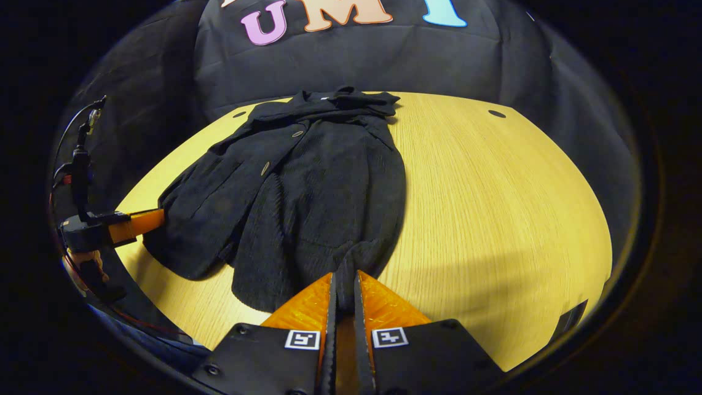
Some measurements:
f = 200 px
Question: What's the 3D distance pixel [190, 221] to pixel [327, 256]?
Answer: About 7.1 inches

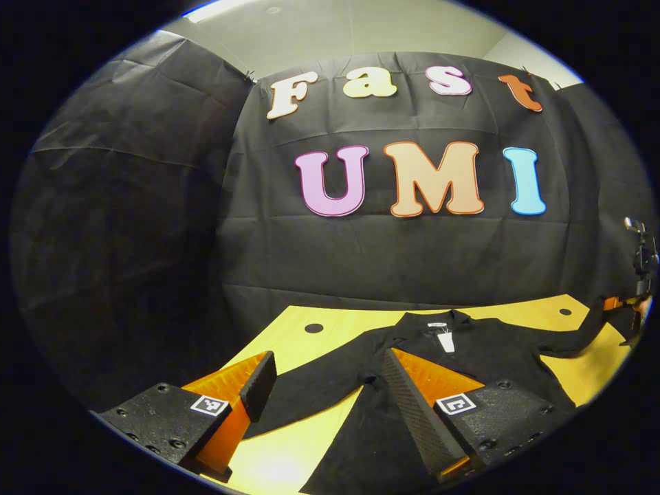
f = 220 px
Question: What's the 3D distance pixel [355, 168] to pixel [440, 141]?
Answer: About 13.4 inches

